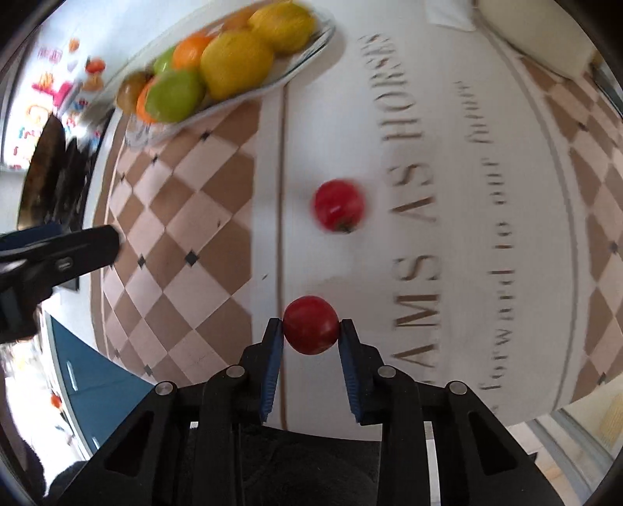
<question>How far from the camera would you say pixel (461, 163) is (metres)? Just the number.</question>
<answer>0.128</answer>
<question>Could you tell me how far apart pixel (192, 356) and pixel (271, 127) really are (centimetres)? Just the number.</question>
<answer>20.6</answer>
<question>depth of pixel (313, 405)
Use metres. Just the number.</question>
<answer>0.150</answer>
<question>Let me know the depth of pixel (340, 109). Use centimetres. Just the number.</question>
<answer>15.5</answer>
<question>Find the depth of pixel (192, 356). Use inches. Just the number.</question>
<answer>7.3</answer>
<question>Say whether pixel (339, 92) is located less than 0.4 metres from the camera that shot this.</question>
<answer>Yes.</answer>
